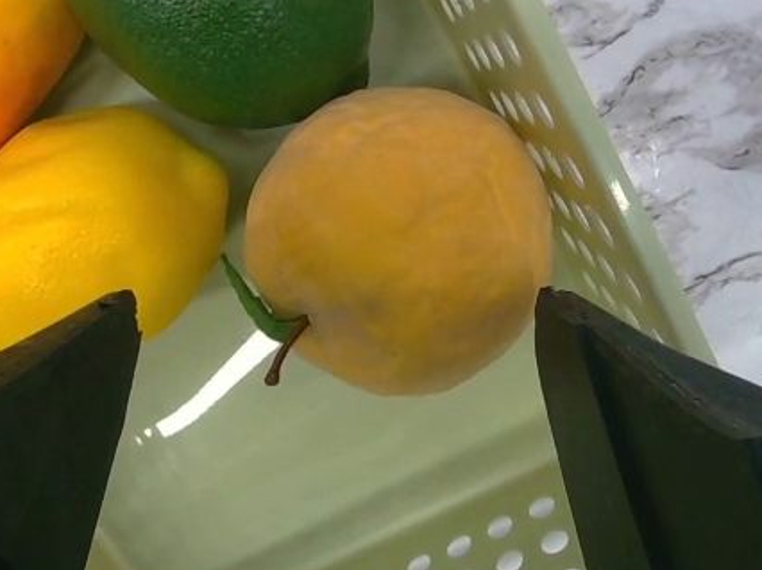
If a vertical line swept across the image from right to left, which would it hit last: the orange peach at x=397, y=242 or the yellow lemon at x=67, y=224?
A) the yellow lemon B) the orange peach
A
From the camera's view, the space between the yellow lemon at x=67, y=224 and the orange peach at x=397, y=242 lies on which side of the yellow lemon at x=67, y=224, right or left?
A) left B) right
B
